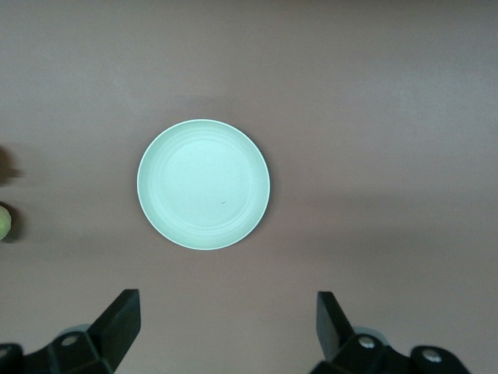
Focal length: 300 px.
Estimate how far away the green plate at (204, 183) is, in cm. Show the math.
Physical span ~ 22.8 cm
Edges: (137, 184), (270, 184)
Apparent span = 270 - 137 = 133 px
Distance = focal length * physical span / apparent span = 300 * 22.8 / 133 = 51.4 cm
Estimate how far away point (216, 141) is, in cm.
52.0
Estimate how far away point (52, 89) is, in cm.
50.8
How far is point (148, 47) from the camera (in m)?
0.497
